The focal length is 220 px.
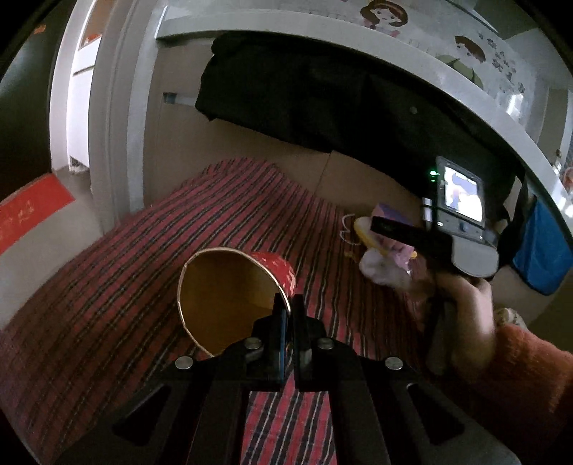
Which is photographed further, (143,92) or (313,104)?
(143,92)

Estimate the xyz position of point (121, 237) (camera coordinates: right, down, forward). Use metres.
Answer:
(-0.181, -0.005, 0.190)

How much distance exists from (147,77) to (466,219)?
681 mm

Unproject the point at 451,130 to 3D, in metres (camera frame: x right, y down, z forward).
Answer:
(0.263, -0.180, 0.247)

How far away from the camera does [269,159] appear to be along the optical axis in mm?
403

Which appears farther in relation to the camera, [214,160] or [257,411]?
[214,160]

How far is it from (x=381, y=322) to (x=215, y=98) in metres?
0.416

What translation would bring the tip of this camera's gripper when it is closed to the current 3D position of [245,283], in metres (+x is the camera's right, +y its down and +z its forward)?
(-0.028, -0.007, 0.014)

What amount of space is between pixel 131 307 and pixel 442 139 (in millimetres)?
445

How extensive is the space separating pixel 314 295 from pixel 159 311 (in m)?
0.146

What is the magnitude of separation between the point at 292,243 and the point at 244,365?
0.211 meters

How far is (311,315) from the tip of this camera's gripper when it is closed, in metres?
0.077

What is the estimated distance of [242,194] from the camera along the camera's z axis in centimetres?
31.8

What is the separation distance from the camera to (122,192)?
1.594ft

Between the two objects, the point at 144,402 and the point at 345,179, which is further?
the point at 345,179

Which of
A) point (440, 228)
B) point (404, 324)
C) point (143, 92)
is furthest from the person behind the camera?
point (143, 92)

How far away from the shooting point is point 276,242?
26.5 cm

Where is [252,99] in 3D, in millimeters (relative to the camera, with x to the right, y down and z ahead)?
(-59, -238, 312)

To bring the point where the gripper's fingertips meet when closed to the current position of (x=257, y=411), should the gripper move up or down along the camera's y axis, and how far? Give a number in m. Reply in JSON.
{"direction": "down", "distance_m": 0.080}

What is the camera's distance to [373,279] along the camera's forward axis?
0.819 feet

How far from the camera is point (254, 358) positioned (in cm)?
7.2

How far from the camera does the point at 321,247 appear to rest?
0.285 metres

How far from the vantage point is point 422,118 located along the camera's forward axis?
257mm

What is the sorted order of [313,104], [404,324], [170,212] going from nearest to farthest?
[404,324] < [170,212] < [313,104]

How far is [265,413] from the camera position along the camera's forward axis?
0.116 m

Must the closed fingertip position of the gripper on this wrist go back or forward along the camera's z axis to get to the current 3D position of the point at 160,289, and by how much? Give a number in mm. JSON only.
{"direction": "forward", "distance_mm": 36}

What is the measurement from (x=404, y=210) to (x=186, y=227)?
14.10 inches
